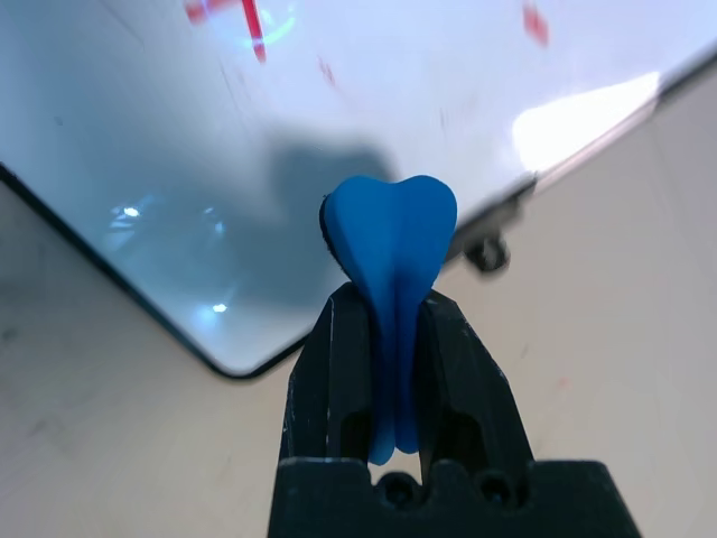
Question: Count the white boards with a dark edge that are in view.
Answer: One

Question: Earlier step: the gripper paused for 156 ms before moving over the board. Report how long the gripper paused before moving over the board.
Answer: 156 ms

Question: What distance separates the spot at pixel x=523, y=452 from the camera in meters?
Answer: 0.074 m

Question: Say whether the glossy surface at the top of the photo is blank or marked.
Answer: Marked, with red

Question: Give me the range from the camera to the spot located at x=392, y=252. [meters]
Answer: 0.108 m

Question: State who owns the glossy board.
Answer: The photo can't show who owns the board.

